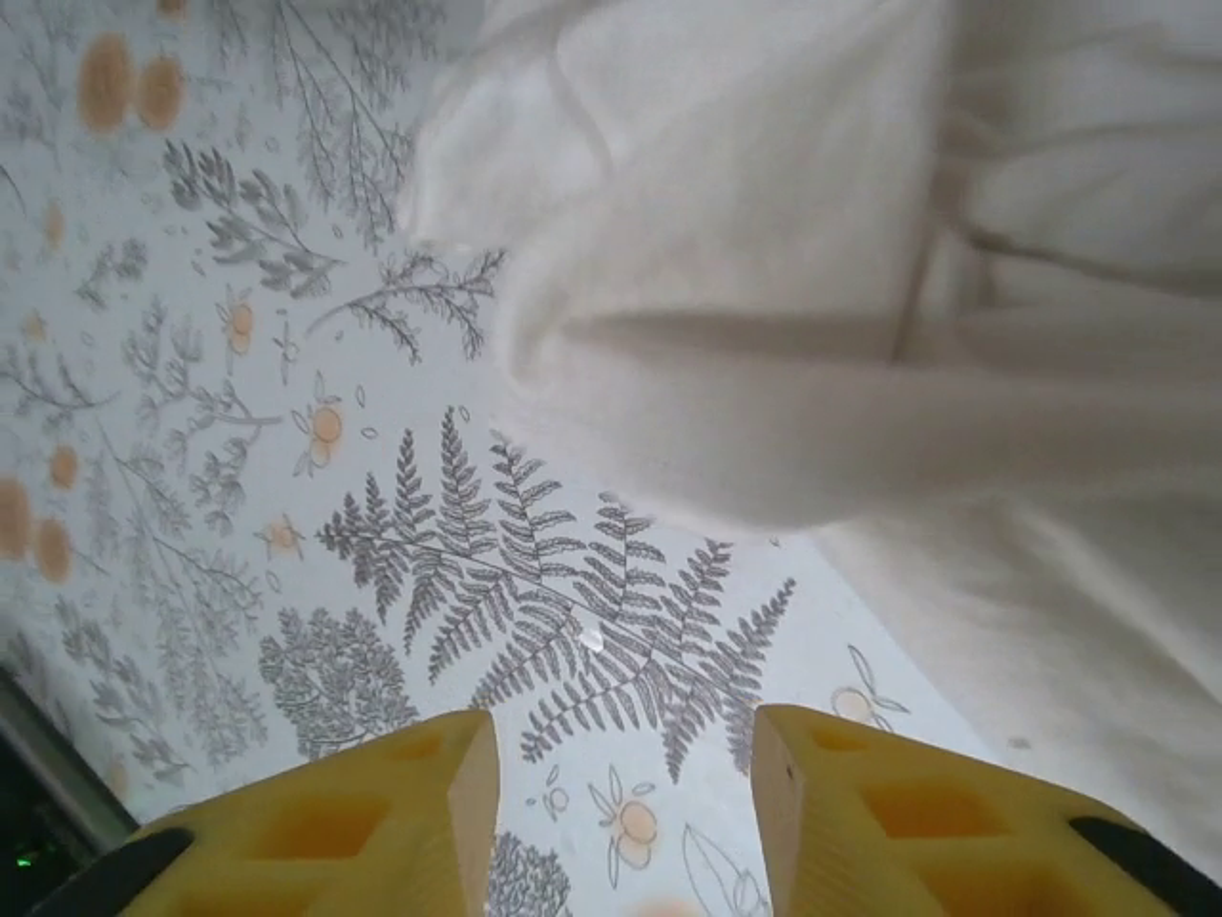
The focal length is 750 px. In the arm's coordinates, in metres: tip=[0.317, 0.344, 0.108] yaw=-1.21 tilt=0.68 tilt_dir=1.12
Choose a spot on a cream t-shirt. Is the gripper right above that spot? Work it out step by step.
Cream t-shirt: pixel (802, 287)
Where the gripper would land: (807, 624)
Error right in the picture ≈ 0.003 m
Error up in the picture ≈ 0.075 m
Picture right, in the arm's axes = (cos(yaw), sin(yaw)) = (cos(-1.21), sin(-1.21)) = (0.353, -0.936)
Picture up, in the arm's axes = (-sin(yaw), cos(yaw)) = (0.936, 0.353)
Move = error right × picture right + error up × picture up = 0.003 × (0.353, -0.936) + 0.075 × (0.936, 0.353) = (0.071, 0.024) m
Target = tip + move = (0.317, 0.344) + (0.071, 0.024) = (0.388, 0.368) m
Distance to move = √(0.071² + 0.024²) = 0.075 m
Lined up (within 0.02 m)? 0.075 ≥ 0.02, so no
